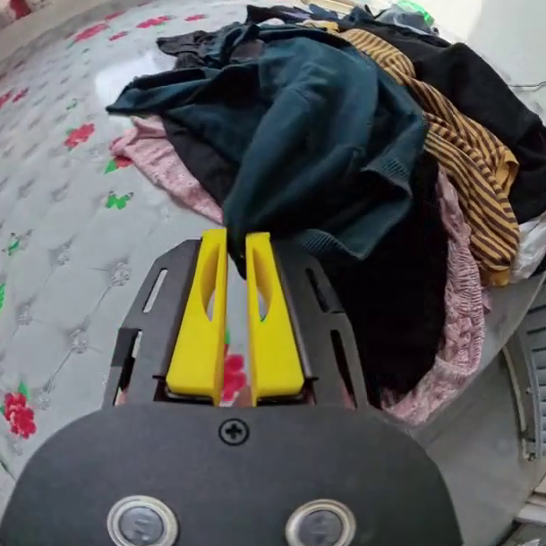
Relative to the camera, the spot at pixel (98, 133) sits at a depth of 35.7 centimeters.
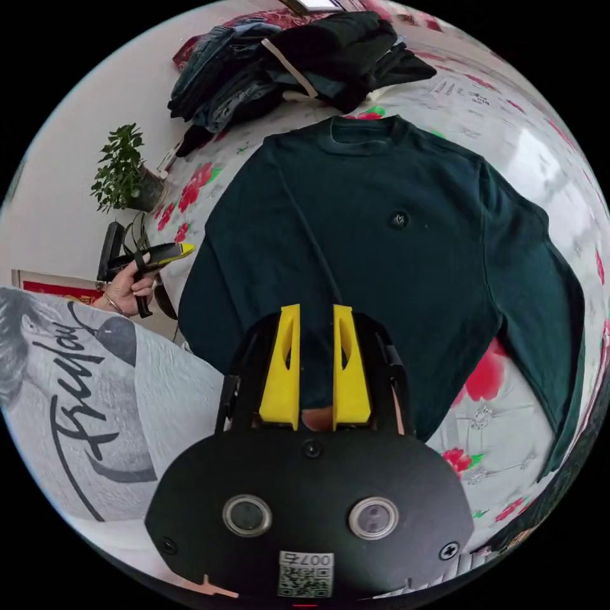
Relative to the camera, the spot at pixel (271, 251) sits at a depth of 22.7 centimeters.
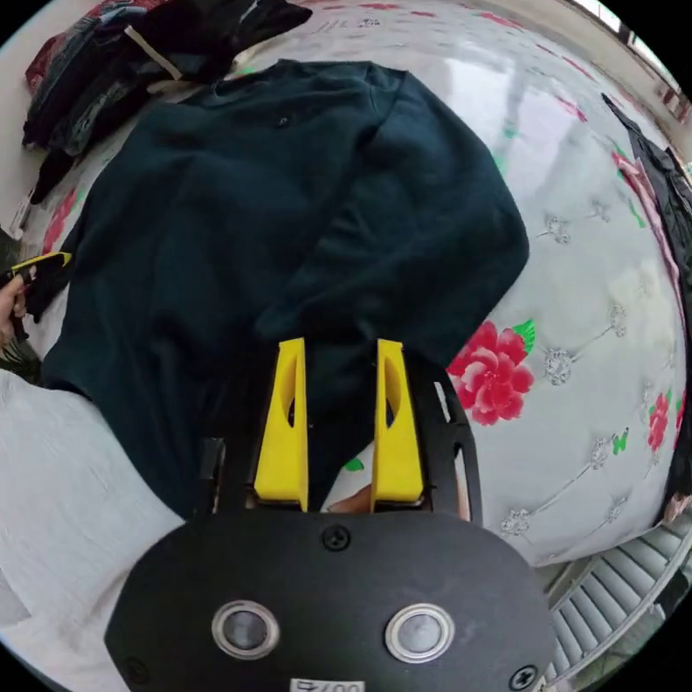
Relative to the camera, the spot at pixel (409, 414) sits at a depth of 8.0 centimeters.
